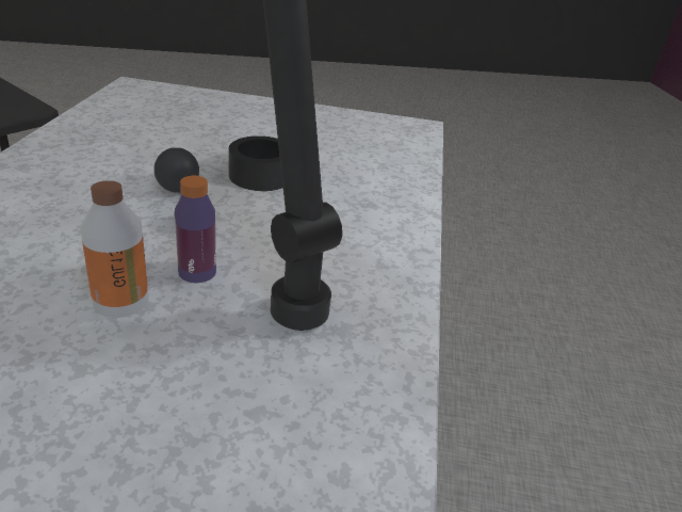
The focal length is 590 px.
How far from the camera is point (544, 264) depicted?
6.906ft

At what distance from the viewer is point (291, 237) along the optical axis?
59.5cm

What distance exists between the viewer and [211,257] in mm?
703

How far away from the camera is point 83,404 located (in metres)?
0.539

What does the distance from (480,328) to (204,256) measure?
1.239 metres

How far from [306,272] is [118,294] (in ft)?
0.666

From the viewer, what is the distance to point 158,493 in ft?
1.556

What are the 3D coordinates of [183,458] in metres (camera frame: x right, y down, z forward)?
(-0.135, 0.173, 0.504)

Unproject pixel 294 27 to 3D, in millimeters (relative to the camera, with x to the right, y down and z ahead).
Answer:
(-42, -205, 532)

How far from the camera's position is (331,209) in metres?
0.618

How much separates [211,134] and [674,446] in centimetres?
130.3

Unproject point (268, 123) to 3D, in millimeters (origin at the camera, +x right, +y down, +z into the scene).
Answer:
(-143, -260, 1155)

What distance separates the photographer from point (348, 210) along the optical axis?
0.896 metres

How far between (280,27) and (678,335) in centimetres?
175.1

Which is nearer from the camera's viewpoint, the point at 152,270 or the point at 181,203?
the point at 181,203

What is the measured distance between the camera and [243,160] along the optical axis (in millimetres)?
896

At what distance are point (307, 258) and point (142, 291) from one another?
19.1 centimetres

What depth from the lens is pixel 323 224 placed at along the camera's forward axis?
1.985 feet

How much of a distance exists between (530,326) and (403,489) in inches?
54.86
